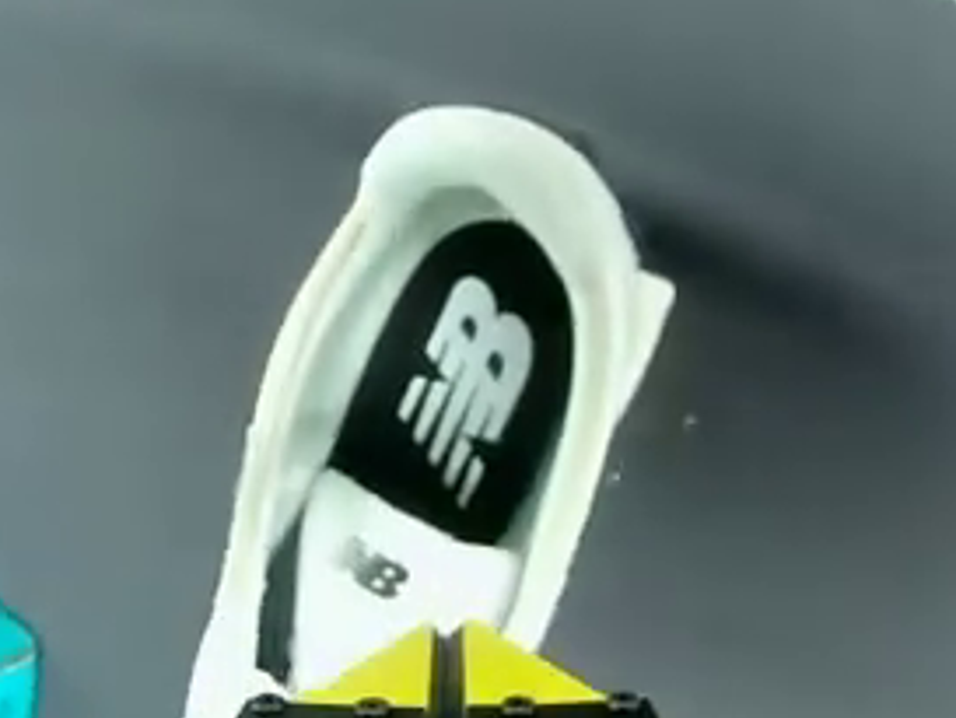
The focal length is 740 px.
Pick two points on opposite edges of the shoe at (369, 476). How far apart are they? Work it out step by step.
Physical span ≈ 7.9 cm
Opposite edges: (251, 432), (572, 554)
Span in pixels = sqrt((572 - 251)^2 + (554 - 432)^2) = 343 px
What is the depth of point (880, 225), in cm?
22.0
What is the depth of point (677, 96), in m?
0.235
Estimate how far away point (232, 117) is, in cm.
26.7
